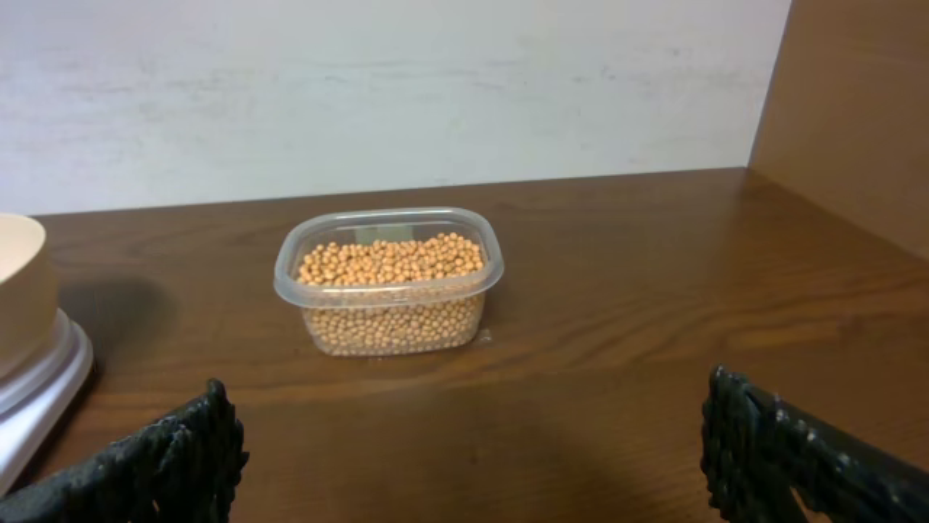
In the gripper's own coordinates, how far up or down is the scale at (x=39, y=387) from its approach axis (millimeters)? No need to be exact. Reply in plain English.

It's 120 millimetres down.

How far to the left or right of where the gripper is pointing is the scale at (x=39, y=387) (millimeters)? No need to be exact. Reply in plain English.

Approximately 260 millimetres to the left.

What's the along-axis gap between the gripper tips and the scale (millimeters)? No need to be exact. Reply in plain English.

156 millimetres in the pointing direction.

